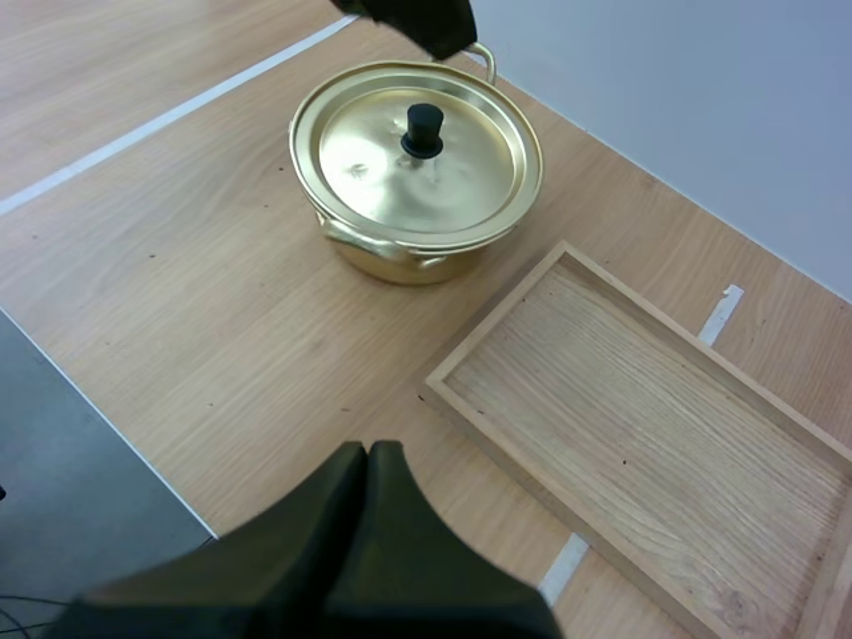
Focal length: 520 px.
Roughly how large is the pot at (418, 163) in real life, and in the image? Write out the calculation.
Physical size ≈ 16.7 cm
Edge pixels: (377, 63), (465, 270)
Apparent size = √((465 - 377)² + (270 - 63)²) = 225 px
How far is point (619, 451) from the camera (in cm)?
33.0
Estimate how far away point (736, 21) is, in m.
0.353
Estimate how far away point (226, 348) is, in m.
0.338
